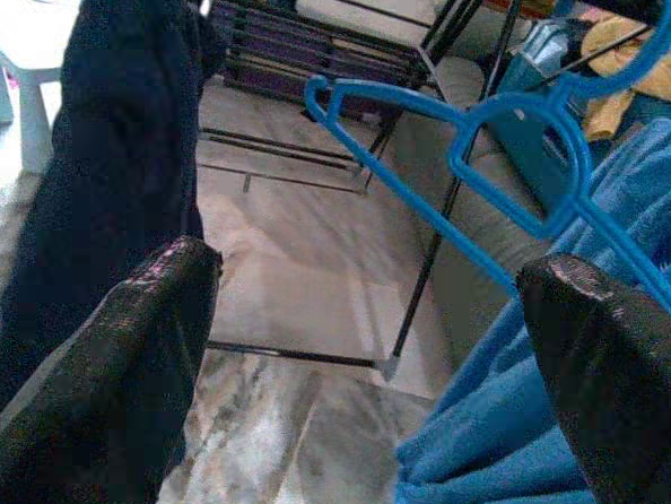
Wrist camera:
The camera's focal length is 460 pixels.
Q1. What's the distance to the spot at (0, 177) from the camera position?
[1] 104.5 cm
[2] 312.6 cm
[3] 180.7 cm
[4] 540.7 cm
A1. [1] 104.5 cm

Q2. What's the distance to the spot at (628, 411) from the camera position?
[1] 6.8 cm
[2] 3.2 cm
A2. [1] 6.8 cm

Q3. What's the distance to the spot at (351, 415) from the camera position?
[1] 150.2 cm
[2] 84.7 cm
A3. [2] 84.7 cm

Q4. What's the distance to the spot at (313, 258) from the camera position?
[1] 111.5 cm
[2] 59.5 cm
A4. [1] 111.5 cm

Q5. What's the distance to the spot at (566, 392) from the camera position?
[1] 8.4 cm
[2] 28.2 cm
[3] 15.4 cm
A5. [1] 8.4 cm

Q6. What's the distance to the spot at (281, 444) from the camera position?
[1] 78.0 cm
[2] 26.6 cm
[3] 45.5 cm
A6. [1] 78.0 cm

